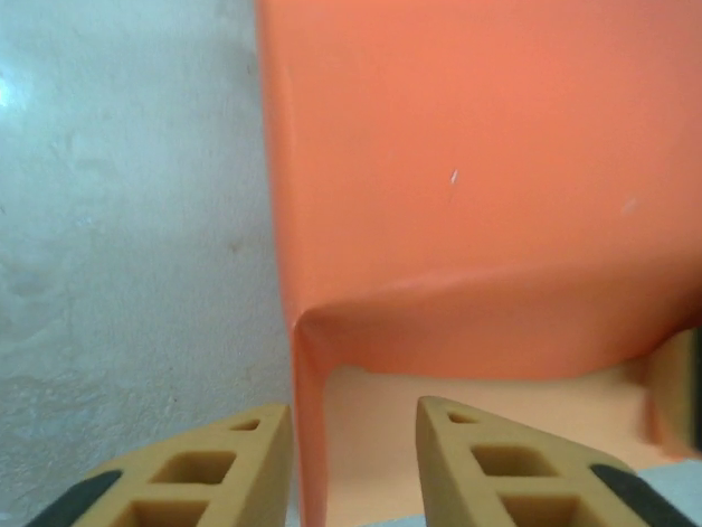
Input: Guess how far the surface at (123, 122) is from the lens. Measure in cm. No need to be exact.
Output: 18 centimeters.
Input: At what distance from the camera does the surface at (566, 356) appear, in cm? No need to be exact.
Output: 15 centimeters.
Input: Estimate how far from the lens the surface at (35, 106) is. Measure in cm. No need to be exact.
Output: 17 centimeters.
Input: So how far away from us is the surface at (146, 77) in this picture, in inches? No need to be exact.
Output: 7 inches.
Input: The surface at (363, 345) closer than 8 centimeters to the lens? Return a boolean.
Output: False
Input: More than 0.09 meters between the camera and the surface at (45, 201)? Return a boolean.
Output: True
